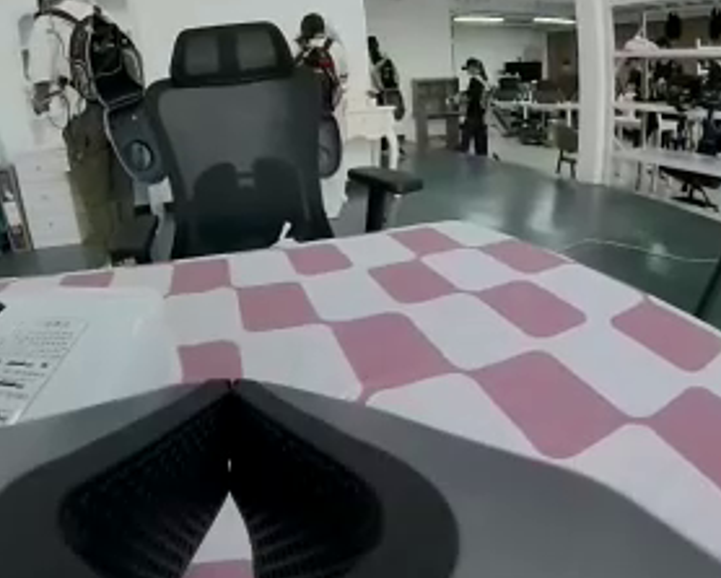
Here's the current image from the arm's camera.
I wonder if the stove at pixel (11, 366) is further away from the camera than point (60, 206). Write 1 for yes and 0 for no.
0
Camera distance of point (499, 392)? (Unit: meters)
Relative to the camera, point (499, 392) sits at a depth of 0.25m.
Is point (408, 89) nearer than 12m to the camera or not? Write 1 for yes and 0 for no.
1
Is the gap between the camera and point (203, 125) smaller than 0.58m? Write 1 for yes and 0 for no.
0
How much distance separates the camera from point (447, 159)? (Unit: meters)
The distance between the camera and point (447, 159) comes out to 5.18m.
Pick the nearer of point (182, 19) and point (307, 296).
Of point (182, 19) and point (307, 296), the one in front from the camera's view is point (307, 296).
